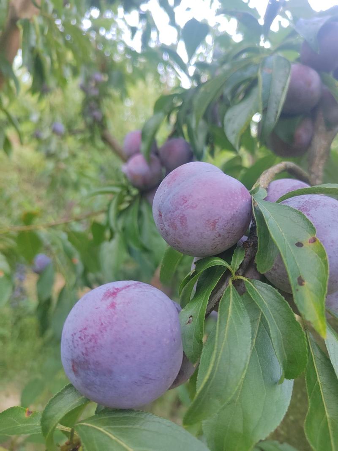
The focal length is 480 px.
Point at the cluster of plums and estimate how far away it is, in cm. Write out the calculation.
Position in the image: (155, 162)
Opposite edges: (124, 172), (190, 147)
Apparent size = √((190 - 124)² + (172 - 147)²) = 71 px
Physical size ≈ 7.1 cm
Distance = focal length × physical size / apparent size = 480 × 7.1 / 71 = 48.0 cm
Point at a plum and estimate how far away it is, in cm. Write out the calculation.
Position in the image: (122, 344)
Opposite edges: (105, 405), (140, 282)
Apparent size = √((140 - 105)² + (405 - 282)²) = 128 px
Physical size ≈ 6.1 cm
Distance = focal length × physical size / apparent size = 480 × 6.1 / 128 = 22.9 cm
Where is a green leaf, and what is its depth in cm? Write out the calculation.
Position in the image: (220, 359)
Opposite edges: (203, 419), (238, 294)
Apparent size = √((238 - 203)² + (419 - 294)²) = 130 px
Physical size ≈ 5.7 cm
Distance = focal length × physical size / apparent size = 480 × 5.7 / 130 = 21.0 cm
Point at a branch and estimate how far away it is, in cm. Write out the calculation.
Position in the image: (113, 143)
Opposite edges: (102, 130), (126, 160)
Apparent size = √((126 - 102)² + (160 - 130)²) = 38 px
Physical size ≈ 6.1 cm
Distance = focal length × physical size / apparent size = 480 × 6.1 / 38 = 77.1 cm
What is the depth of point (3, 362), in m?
1.101
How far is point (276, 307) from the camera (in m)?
0.227
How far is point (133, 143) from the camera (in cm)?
53.2
